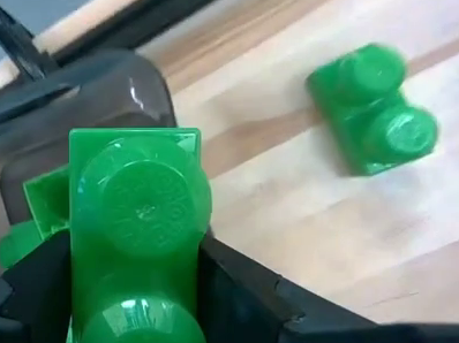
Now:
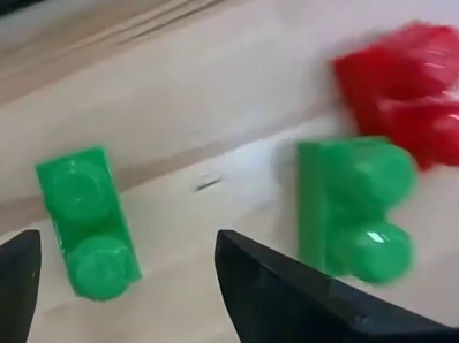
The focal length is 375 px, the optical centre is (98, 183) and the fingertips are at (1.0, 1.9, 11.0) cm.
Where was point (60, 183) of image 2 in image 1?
[362, 61]
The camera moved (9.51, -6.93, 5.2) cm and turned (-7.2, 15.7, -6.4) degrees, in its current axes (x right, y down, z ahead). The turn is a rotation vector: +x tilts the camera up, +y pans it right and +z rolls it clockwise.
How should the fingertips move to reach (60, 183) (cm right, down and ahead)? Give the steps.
Same point in image 1: (362, 61)
Lens distortion: small
Without the rotation = (362, 61) rotated by (7.2, -15.7, 6.4) degrees = (250, 50)
Shift in x = 250 - 60 = 190 px
Pixels from centre = 250 - 98 = 152 px
Depth = (focal length * move right - pixels from centre * move ahead) / shift = (375 * 9.51 - 152 * 5.2) / 190 = (3566.25 - 790.4) / 190 = 2775.85 / 190 = 14.6 cm
Right of the camera = (x - centre x) * depth / focal length = (60 - 98) * 14.6 / 375 = -1.5 cm
Down from the camera = (y - centre y) * depth / focal length = (183 - 183) * 14.6 / 375 = 0.0 cm
Offset = (right, down, depth) - fingertips = (-1.5, 0.0, 14.6) - (1.0, 1.9, 11.0) = (-2.5, -1.9, 3.6) cm
Between the fingers? no
